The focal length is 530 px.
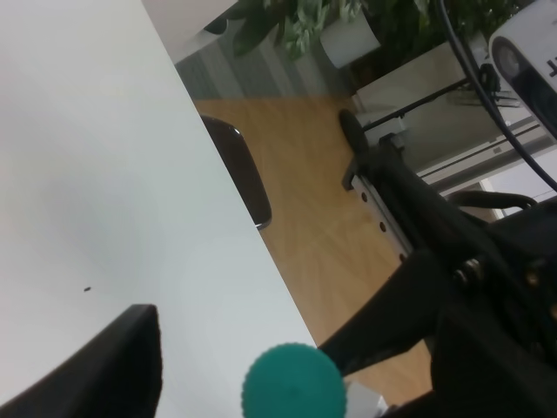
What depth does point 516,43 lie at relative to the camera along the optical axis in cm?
15.5

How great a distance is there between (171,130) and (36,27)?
5.91 inches

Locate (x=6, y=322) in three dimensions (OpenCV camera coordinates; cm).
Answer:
(-16.1, 6.5, 31.0)

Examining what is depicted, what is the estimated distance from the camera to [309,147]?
3.001 m

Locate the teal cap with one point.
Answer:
(293,386)

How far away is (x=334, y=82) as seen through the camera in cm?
385.7

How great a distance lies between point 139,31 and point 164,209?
0.203 m

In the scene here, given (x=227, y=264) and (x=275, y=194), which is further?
(x=275, y=194)

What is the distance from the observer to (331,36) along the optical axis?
387.6cm

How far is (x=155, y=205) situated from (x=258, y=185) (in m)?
0.806

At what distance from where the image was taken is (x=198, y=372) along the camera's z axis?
1.422 ft

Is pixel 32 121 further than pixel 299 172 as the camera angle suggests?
No

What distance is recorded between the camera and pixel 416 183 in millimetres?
205

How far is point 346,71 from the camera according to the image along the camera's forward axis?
13.632ft

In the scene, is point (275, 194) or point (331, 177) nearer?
point (275, 194)

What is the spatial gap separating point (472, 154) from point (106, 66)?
3.575 m

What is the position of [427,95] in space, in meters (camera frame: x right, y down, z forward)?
(1.088, -0.872, 3.989)

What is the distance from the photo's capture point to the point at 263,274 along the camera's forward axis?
0.579 meters
